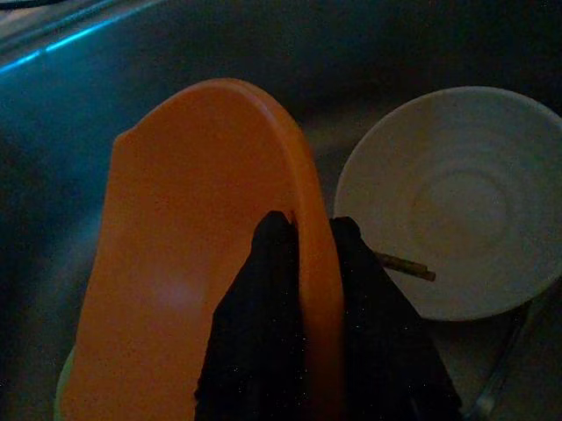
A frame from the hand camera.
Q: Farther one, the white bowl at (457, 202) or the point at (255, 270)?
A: The white bowl at (457, 202) is more distant.
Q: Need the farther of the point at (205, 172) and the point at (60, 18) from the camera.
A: The point at (60, 18) is the more distant one.
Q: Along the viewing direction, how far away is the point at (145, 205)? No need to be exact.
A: Close to 193 mm.
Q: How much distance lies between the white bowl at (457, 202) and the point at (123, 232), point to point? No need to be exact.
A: I'd say 223 mm.
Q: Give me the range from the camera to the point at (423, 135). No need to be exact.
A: 259 mm.
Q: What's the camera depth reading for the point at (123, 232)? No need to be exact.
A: I'd say 201 mm.
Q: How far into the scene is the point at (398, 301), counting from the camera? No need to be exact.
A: About 64 mm from the camera.
